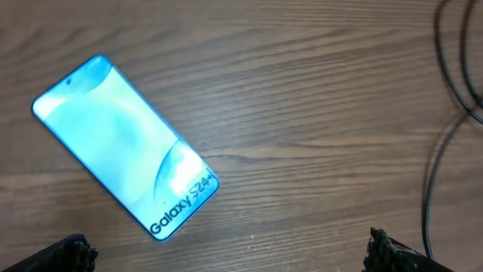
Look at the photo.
> Fingertips: closer than 10 inches to the phone at (93, 110)?
Yes.
